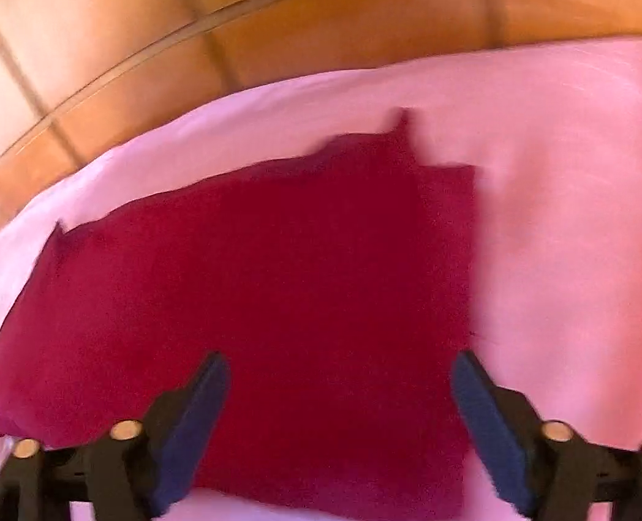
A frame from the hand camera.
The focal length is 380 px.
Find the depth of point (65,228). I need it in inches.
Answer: 18.4
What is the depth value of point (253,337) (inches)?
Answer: 8.8
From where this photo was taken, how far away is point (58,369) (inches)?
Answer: 10.4
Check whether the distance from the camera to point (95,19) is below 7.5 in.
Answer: no
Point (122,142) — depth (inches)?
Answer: 23.9
